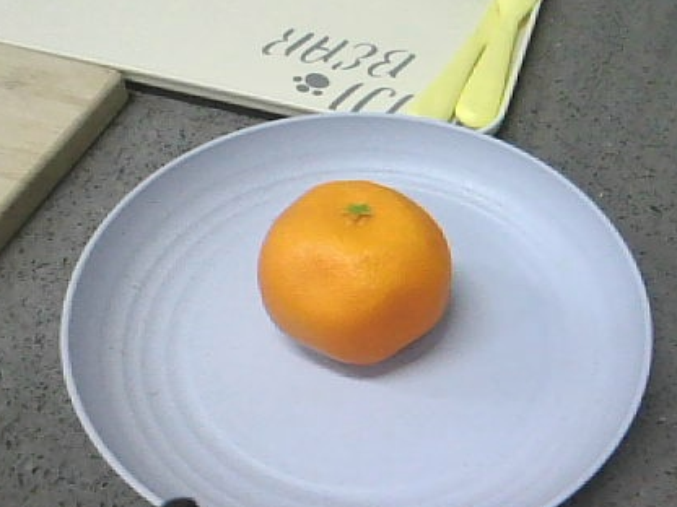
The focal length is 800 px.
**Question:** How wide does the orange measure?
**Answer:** 7.5 cm

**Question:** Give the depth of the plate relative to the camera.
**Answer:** 31.3 cm

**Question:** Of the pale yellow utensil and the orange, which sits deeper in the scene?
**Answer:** the pale yellow utensil

